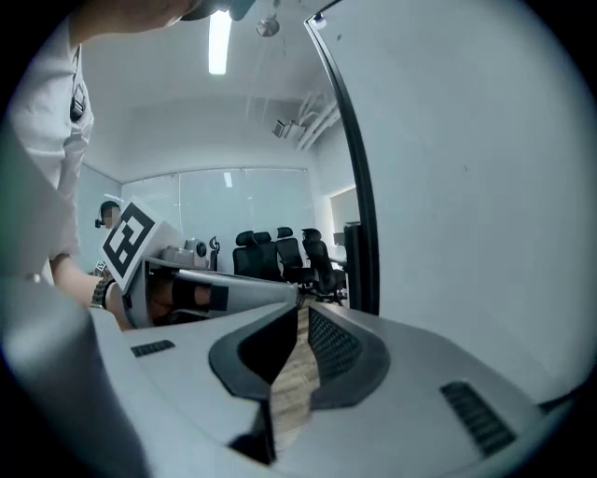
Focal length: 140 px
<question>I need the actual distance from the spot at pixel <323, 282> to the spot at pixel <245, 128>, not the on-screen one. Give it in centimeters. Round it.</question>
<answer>288 cm.</answer>
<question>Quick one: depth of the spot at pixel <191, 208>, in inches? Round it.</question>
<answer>73 in.</answer>
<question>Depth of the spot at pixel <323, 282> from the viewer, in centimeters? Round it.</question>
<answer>163 cm.</answer>
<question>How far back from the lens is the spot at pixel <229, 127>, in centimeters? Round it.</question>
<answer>200 cm.</answer>
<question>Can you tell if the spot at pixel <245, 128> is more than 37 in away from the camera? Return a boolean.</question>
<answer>True</answer>
